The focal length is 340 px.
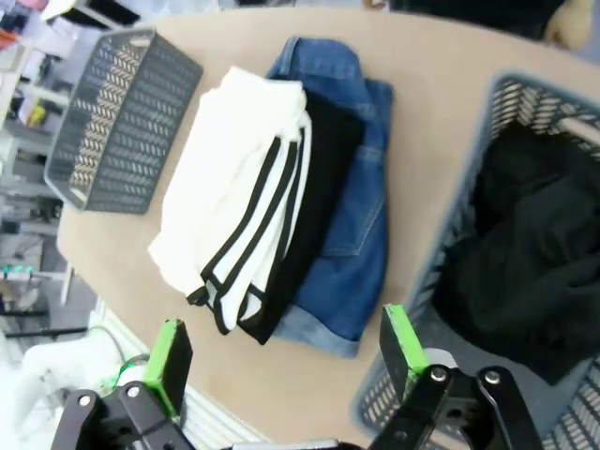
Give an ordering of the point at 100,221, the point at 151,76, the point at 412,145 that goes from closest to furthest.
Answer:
1. the point at 412,145
2. the point at 151,76
3. the point at 100,221

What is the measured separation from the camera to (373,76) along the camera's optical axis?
384 mm

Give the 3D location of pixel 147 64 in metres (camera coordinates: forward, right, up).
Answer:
(0.413, -0.217, 0.241)

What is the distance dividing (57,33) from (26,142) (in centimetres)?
195.5

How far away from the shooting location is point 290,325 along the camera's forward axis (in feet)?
1.218

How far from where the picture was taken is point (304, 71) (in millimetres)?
369

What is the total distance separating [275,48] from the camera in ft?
1.491

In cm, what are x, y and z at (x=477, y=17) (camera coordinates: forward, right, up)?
(40.9, 28.0, 34.0)

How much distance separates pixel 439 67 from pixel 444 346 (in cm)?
31.5

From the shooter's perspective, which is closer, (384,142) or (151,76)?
(384,142)

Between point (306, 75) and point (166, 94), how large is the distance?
236 millimetres

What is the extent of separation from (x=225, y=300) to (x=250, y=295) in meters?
0.028

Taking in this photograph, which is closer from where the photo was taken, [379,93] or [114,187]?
[379,93]

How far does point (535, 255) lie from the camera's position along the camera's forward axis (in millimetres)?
184

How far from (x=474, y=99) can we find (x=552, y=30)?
333mm

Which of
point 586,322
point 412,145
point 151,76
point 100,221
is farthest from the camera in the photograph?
point 100,221

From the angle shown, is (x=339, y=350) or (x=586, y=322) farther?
(x=339, y=350)

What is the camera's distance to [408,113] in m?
0.361

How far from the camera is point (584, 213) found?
16.9 centimetres

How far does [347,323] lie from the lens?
1.133 feet

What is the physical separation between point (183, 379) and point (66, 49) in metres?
4.091

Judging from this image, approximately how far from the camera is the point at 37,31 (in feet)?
7.337

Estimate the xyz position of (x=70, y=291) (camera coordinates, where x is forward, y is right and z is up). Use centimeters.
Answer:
(226.9, -182.3, -46.1)
